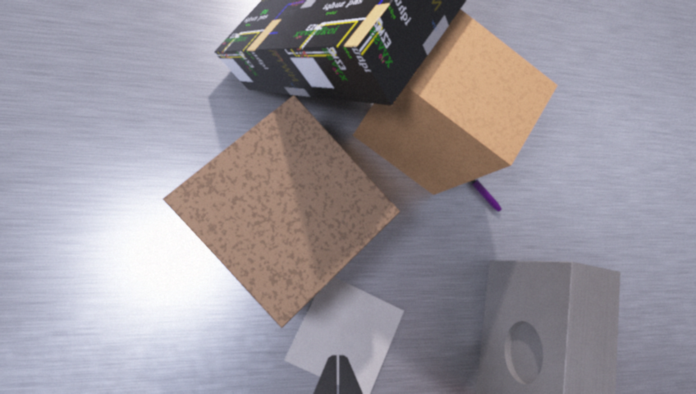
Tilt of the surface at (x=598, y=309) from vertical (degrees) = 90
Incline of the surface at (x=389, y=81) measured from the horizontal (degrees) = 40
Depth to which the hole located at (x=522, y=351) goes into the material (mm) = 6
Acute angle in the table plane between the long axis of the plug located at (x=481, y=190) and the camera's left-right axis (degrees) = 47
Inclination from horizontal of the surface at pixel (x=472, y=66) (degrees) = 0
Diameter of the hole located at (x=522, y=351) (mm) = 46
